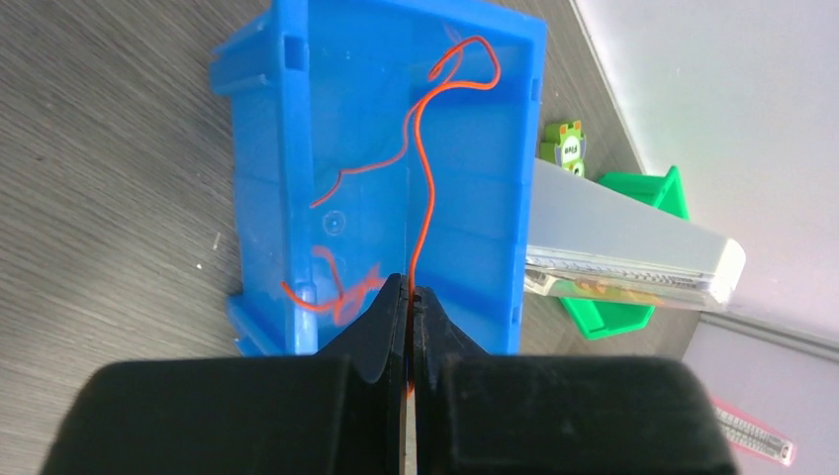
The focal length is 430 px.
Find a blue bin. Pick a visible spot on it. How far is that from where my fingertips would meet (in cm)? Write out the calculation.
Where the fingertips would meet: pixel (410, 291), depth ≈ 14.9 cm
Blue bin: pixel (319, 71), depth ≈ 27.1 cm
Forward = object depth − fingertip depth = 27.1 − 14.9 = 12.2 cm
Right of the fingertips ≈ -6.1 cm
Down from the fingertips ≈ -12.4 cm
Distance = √(forward² + right² + down²) = √(12.2² + (-6.1)² + (-12.4)²) = 18.4 cm
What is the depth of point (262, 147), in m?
0.195
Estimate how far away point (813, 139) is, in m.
0.432
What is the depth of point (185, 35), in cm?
22.5
